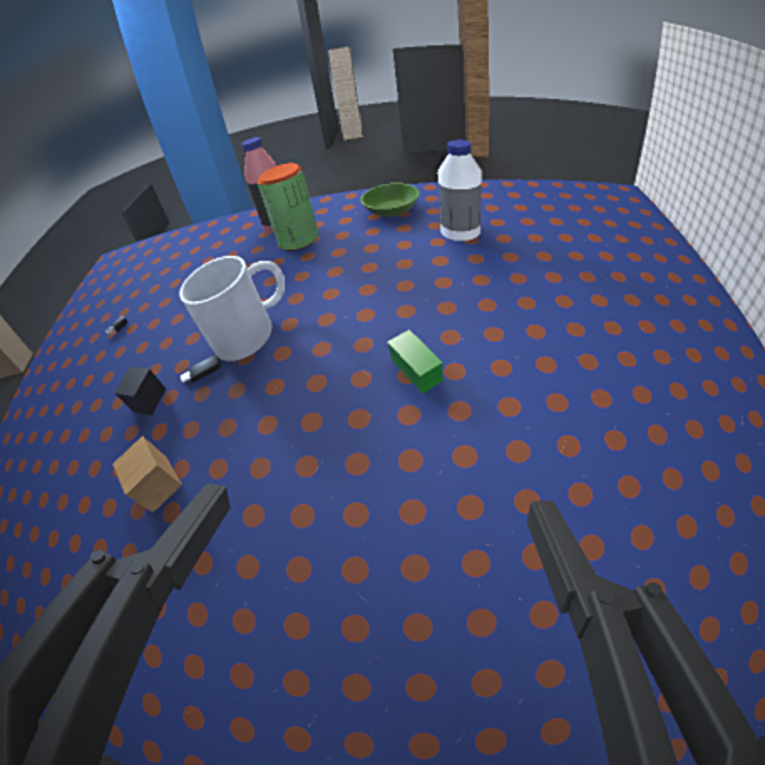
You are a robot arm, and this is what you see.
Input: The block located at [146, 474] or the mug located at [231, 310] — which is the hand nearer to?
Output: The block — that one's closer.
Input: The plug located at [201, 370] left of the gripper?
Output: yep
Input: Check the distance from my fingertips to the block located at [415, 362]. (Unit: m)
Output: Distance is 0.25m.
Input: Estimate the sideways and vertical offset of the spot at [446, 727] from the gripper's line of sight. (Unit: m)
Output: The offset is 0.03m to the right and 0.22m down.
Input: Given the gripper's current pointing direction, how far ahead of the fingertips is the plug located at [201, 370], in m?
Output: Estimated 0.30m.
